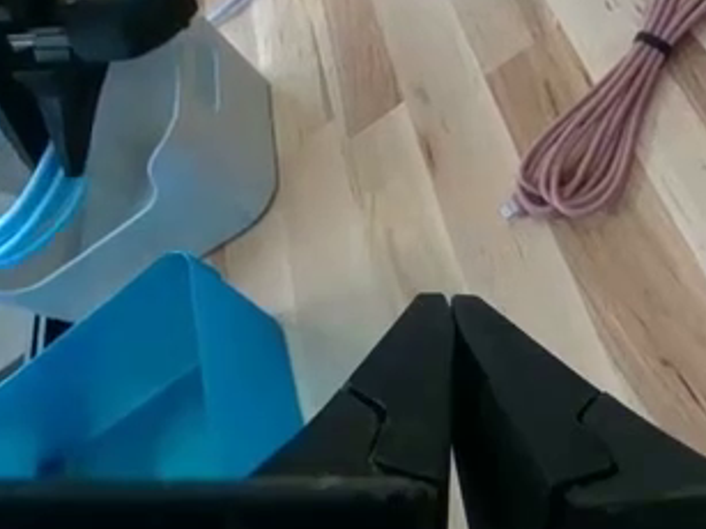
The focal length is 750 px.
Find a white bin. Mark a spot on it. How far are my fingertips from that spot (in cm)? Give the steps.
Where the fingertips would meet: pixel (460, 341), depth: about 11.0 cm
White bin: pixel (180, 171), depth: about 37.8 cm
Forward = object depth - fingertip depth = 37.8 - 11.0 = 26.8 cm
Right of the fingertips: about -11.7 cm
Down from the fingertips: about -3.9 cm
Total distance = sqrt(forward^2 + right^2 + down^2) = sqrt(26.8^2 + (-11.7)^2 + (-3.9)^2) = 29.5 cm
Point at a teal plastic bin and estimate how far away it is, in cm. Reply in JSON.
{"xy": [152, 399], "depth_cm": 41.3}
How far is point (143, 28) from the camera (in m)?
0.352
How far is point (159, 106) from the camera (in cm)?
50.3
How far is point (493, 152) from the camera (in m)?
0.348
